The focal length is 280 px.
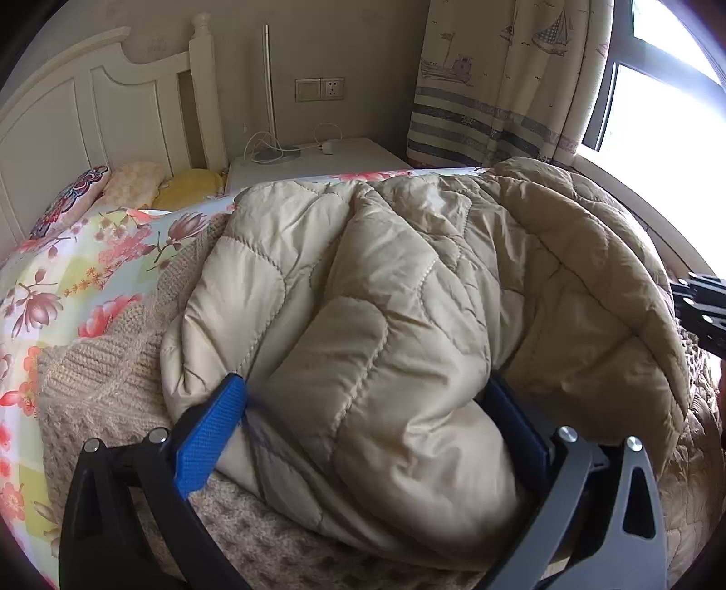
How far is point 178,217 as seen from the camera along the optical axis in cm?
25.9

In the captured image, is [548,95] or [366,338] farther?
[548,95]

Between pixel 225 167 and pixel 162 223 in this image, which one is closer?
pixel 162 223

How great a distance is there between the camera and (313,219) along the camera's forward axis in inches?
5.01

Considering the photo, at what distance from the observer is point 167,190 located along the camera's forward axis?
2.087ft

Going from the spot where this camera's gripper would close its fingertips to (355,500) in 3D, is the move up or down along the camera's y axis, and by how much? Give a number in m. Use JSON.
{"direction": "down", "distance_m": 0.025}

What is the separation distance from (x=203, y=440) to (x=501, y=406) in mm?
97

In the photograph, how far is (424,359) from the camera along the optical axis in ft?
0.26

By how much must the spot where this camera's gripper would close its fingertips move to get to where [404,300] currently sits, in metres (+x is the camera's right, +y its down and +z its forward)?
(0.014, -0.034, -0.041)

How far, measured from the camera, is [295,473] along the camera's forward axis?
78mm

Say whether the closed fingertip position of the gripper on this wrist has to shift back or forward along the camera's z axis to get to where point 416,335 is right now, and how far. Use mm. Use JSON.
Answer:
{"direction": "back", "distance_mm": 47}

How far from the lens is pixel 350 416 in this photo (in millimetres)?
74

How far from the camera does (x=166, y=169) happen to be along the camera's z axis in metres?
0.70

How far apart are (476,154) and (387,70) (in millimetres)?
492

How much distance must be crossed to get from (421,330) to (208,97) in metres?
0.96

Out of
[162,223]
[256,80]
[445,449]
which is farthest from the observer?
[256,80]

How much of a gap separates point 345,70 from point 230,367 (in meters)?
1.03

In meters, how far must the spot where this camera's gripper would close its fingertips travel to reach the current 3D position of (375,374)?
0.05

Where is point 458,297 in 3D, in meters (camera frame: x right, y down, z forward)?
(0.036, -0.001, 0.099)

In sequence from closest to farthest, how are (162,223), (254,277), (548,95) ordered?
(254,277) < (162,223) < (548,95)

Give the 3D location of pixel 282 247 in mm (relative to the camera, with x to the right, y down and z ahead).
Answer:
(-35, -23, 119)

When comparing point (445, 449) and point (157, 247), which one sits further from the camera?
point (157, 247)

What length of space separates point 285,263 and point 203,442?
7.9 cm

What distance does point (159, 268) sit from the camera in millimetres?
203

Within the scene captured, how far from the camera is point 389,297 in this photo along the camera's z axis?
0.297 feet

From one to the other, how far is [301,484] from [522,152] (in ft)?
2.46

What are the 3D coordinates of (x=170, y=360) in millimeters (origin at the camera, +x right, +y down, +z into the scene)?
(-77, 25, 92)
